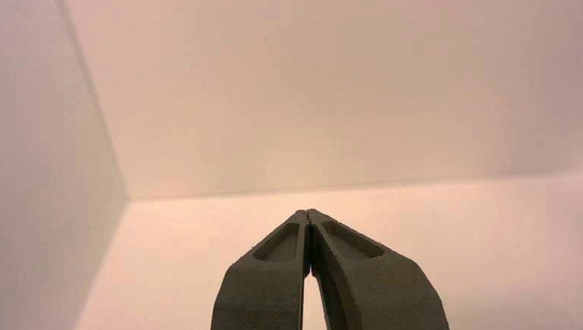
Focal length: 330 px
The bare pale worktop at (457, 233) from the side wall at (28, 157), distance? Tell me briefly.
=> approx 22.1 in
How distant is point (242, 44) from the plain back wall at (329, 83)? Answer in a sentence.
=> It comes to 5.3 in.
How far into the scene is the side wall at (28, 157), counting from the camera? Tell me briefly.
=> 13.2 in, roughly.
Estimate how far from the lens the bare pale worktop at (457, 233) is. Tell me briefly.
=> Close to 19.3 in.
